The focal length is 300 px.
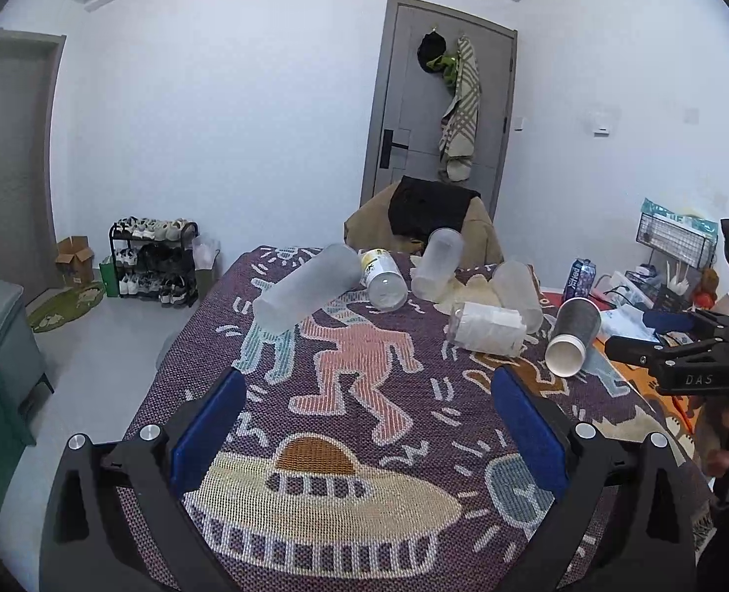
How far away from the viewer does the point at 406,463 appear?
23.7cm

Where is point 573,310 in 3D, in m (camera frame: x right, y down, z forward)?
(0.332, 0.027, 0.400)

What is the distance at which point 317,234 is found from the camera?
182.9 centimetres

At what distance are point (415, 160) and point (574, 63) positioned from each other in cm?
112.8

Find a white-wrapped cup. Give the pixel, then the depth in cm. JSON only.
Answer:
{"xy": [488, 326], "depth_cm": 37.7}

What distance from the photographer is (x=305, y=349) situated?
37.7cm

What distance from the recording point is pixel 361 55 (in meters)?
1.345

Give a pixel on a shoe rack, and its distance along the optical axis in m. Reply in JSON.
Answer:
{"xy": [154, 262], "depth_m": 1.574}

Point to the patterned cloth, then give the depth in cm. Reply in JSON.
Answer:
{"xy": [367, 435], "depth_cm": 26.6}

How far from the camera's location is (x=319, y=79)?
1.395 m

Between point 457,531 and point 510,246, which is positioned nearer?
point 457,531

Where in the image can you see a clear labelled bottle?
(384, 277)

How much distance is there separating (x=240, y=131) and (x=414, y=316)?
1.617m

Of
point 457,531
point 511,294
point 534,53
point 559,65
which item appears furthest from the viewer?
point 534,53

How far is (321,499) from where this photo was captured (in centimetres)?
19.8

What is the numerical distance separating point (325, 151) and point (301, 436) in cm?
166.5

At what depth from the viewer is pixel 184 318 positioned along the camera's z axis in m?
1.620

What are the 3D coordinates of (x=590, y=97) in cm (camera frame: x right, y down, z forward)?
(102.6, -88.3, 85.6)

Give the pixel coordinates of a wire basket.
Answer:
(678, 235)

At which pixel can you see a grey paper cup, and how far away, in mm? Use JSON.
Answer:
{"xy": [571, 335], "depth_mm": 351}

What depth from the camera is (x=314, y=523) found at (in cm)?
17.8

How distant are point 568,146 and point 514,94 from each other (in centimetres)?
70.2

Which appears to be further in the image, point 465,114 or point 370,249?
point 465,114
